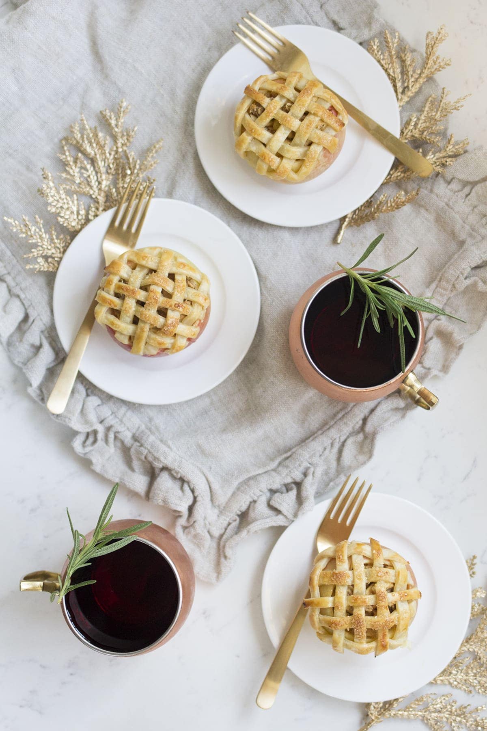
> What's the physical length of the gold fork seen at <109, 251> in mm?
I'd guess 184 millimetres.
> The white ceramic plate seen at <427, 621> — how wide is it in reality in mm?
I'd estimate 159 millimetres.
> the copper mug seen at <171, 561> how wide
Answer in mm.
I'd say 121 millimetres.
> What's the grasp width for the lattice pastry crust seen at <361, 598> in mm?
Roughly 82 millimetres.
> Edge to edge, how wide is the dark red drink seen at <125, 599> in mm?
Looks like 81 millimetres.
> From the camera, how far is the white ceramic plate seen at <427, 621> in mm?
It's roughly 684 millimetres from the lens.
